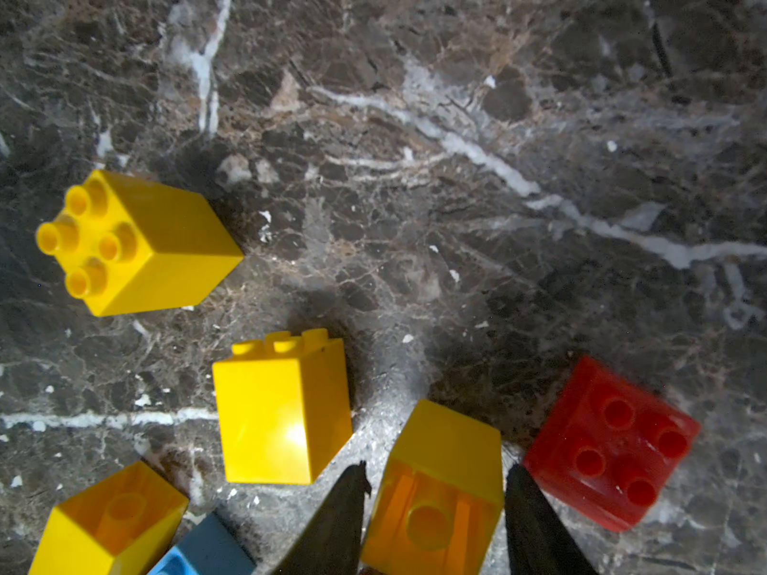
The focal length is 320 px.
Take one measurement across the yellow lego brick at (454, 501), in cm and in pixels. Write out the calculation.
Real span ≈ 3.2 cm
Endpoints: (382, 479), (500, 516)
Span in pixels = √((500 - 382)² + (516 - 479)²) = 124 px
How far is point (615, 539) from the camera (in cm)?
11.9
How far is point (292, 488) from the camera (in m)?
0.14
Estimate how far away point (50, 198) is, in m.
0.15
